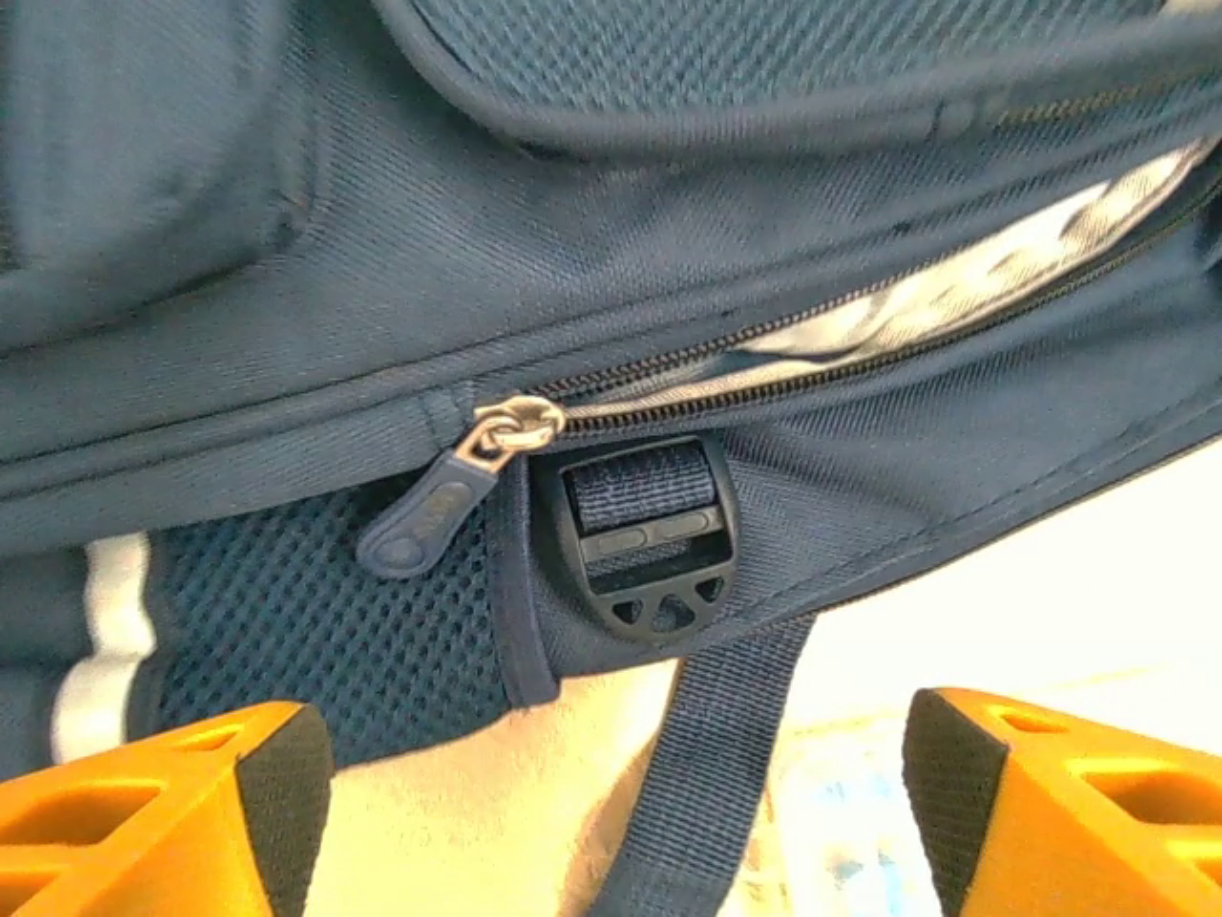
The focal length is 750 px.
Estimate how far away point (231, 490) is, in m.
0.108
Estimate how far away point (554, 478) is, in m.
0.126
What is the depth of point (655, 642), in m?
0.133
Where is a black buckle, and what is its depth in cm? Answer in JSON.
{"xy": [648, 554], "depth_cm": 12.8}
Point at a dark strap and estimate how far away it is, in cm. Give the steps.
Position in the image: (711, 765)
Endpoints: (656, 750), (761, 791)
Apparent span = √((761 − 656)² + (791 − 750)²) = 113 px
Actual span ≈ 2.3 cm
Depth = focal length × actual span / apparent span = 750 × 2.3 / 113 = 15.3 cm
